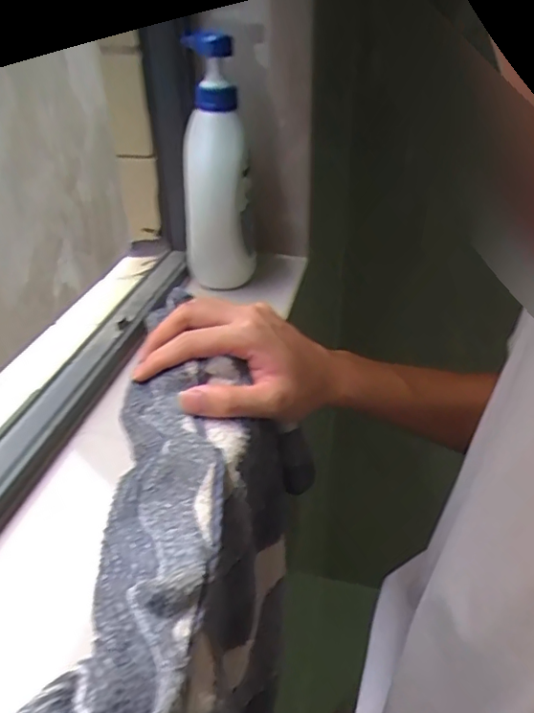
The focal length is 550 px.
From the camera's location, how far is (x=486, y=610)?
273mm

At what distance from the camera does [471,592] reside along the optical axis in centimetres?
28.9

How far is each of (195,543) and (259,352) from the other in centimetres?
14.4

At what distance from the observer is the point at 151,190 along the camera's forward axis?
61.6 centimetres

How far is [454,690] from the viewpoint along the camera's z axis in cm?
29.7

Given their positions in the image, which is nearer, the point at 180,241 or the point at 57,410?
the point at 57,410

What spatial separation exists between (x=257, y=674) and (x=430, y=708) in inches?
5.63

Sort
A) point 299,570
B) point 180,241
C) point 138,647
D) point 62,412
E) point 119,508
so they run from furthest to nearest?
point 180,241 → point 299,570 → point 62,412 → point 119,508 → point 138,647

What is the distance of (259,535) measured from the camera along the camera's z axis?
0.513 metres

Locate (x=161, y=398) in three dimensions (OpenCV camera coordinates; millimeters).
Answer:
(-74, 29, 385)

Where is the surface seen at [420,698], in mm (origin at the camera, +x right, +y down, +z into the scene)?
(90, 200, 323)

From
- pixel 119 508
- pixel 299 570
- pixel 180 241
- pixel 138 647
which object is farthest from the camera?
pixel 180 241

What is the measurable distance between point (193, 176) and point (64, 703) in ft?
1.259

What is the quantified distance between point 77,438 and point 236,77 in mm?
318

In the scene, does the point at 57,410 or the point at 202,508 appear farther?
the point at 57,410

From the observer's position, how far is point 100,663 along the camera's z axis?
21.6 cm

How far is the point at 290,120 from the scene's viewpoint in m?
0.551

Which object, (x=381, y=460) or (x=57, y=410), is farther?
(x=381, y=460)

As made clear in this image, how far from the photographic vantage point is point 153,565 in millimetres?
278

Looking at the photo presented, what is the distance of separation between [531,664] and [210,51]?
445 mm

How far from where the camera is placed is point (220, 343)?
386 mm

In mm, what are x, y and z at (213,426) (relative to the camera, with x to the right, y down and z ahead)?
(-35, 47, 367)

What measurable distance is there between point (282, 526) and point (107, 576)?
27.4 centimetres
